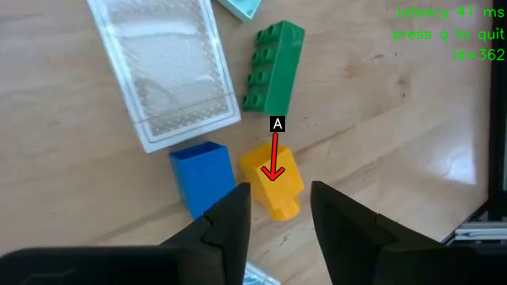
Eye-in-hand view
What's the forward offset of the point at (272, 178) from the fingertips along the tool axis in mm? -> 65 millimetres forward.
